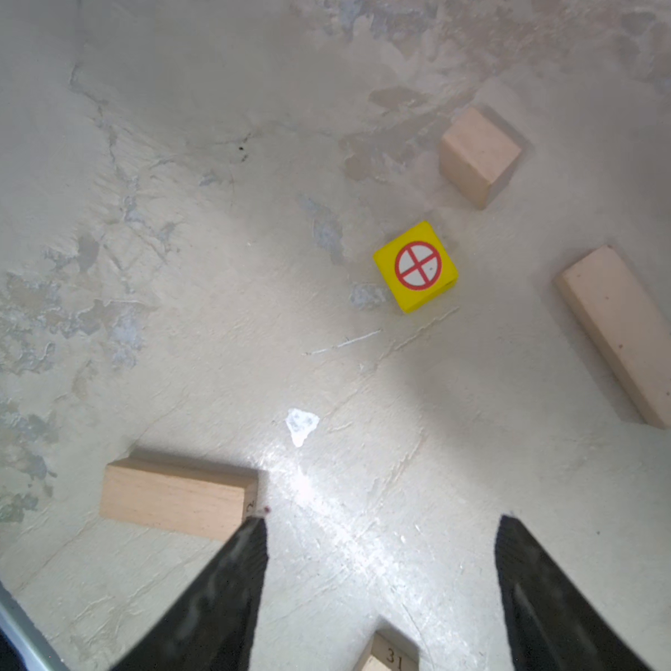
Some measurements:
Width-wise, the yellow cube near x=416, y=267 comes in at 29mm.
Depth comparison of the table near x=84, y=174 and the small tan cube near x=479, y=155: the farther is the table.
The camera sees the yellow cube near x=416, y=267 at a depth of 169mm.
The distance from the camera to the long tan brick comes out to 160mm.
